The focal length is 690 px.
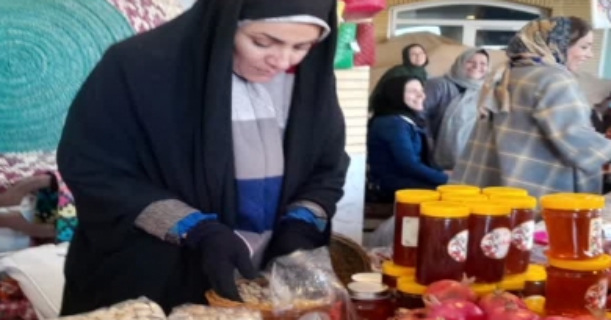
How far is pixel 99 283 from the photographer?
1682mm

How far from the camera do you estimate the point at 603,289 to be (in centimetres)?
126

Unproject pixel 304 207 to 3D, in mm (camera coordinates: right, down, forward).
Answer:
(-1, 118, 1688)

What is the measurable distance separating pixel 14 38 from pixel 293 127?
4.09 feet

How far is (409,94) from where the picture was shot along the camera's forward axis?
3942 millimetres

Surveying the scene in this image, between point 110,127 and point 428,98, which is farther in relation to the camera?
point 428,98

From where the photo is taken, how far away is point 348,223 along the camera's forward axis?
3.91 m

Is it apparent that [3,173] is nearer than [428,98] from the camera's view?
Yes

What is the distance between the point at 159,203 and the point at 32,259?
27.8 inches

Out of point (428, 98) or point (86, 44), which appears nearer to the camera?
point (86, 44)

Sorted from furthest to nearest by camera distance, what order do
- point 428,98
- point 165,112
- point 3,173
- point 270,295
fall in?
point 428,98, point 3,173, point 165,112, point 270,295

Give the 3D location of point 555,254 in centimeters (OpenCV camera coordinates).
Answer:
(48, 18, 129)

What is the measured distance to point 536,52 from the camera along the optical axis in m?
2.56

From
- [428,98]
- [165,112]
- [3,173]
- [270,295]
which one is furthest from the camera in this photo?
[428,98]

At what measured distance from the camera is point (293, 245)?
162cm

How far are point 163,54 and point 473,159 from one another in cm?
159

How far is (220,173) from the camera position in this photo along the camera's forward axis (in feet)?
5.23

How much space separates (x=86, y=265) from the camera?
171 cm

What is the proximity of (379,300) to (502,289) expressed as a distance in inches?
9.7

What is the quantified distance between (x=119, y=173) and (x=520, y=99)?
5.14 feet

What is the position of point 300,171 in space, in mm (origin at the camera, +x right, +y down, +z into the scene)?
(-13, 31, 1738)

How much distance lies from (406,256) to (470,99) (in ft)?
10.8

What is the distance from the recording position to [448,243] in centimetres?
127
